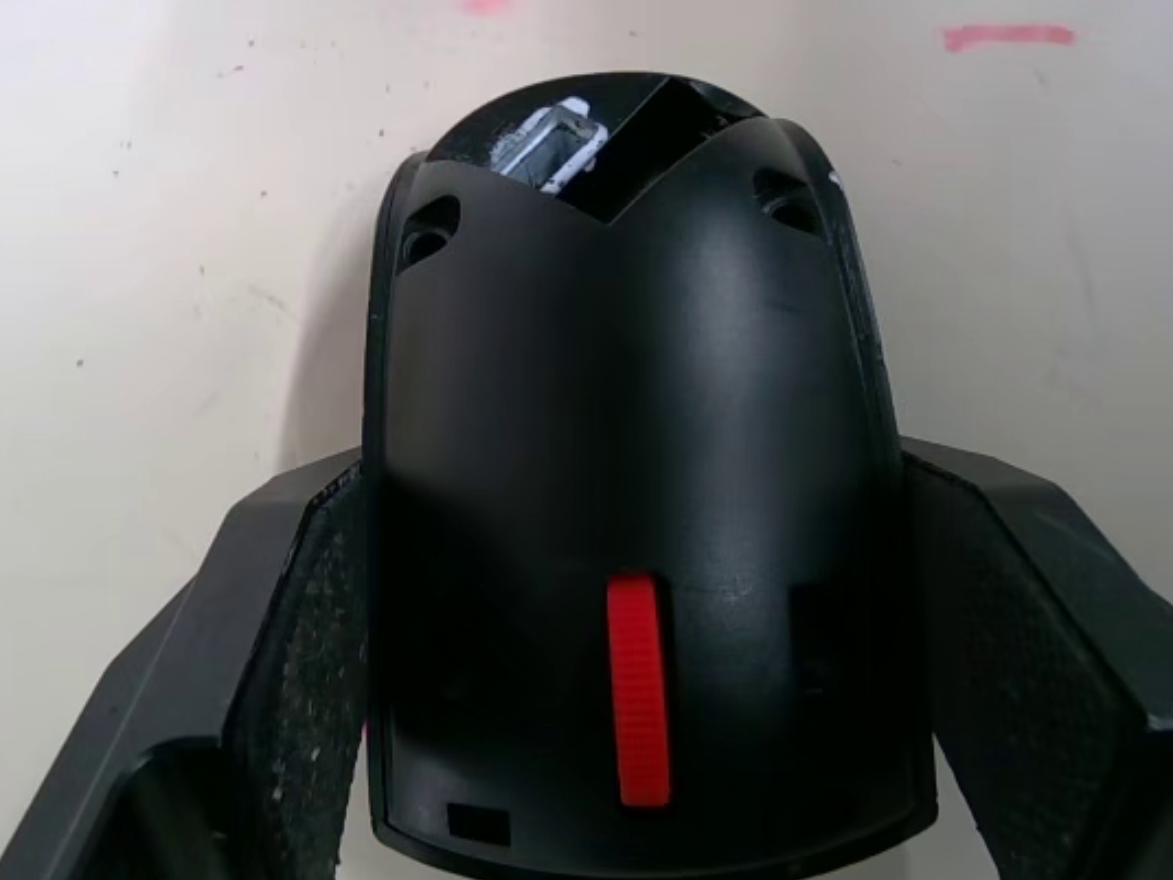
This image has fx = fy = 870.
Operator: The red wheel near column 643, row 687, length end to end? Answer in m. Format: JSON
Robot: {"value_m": 0.019}
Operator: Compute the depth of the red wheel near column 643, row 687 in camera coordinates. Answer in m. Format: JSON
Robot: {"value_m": 0.074}
